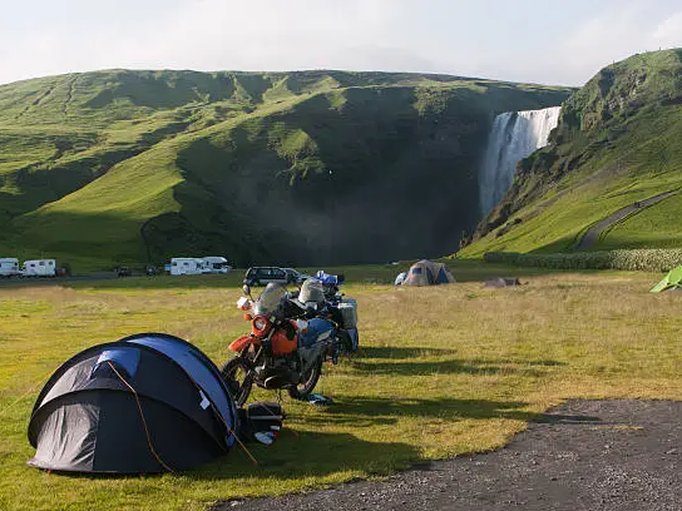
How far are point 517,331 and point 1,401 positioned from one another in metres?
16.9

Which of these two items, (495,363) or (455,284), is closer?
(495,363)

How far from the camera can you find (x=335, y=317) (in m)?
20.3

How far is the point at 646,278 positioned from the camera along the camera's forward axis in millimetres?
56743

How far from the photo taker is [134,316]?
37.4m

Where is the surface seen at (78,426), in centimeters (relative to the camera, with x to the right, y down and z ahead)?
(-379, 247, 1050)

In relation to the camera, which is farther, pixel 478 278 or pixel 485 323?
pixel 478 278

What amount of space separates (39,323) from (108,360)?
2531 cm

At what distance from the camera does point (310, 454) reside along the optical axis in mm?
11295

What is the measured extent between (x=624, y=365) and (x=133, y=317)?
2518cm

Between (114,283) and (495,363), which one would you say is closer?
(495,363)

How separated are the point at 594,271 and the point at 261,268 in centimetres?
3284

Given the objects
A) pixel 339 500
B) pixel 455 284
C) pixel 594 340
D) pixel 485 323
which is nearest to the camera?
pixel 339 500

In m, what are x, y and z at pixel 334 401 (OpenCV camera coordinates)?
(-0.14, 3.06, 15.16)

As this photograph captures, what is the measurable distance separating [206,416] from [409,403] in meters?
5.26

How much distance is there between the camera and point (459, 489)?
9.31 metres

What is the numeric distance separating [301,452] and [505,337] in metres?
14.3

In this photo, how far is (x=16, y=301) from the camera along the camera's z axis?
50275 mm

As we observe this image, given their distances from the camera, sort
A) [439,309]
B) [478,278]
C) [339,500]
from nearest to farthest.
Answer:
[339,500]
[439,309]
[478,278]

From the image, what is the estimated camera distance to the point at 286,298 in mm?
14053

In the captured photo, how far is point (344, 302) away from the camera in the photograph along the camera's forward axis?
71.8 feet

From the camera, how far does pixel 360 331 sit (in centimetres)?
2665

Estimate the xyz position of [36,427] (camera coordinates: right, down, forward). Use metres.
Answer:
(-4.65, 2.64, 11.14)
